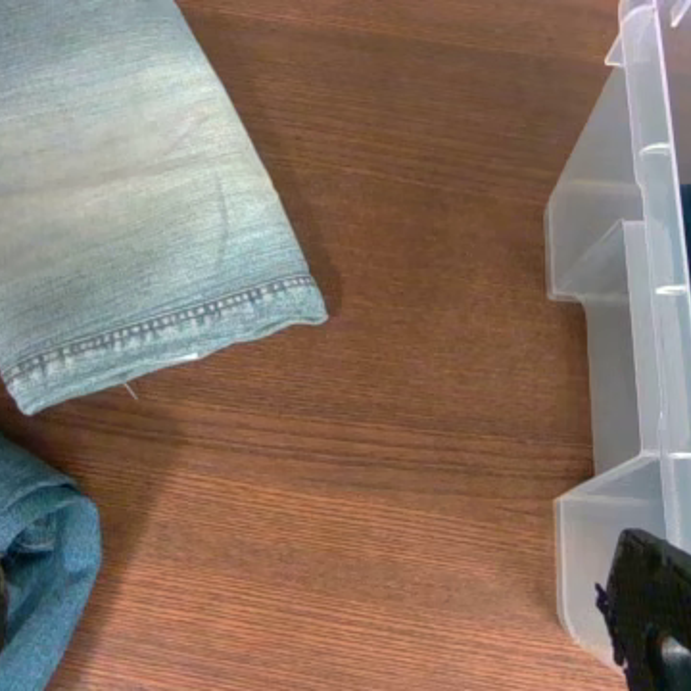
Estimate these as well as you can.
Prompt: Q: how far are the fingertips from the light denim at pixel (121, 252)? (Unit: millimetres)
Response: 230 millimetres

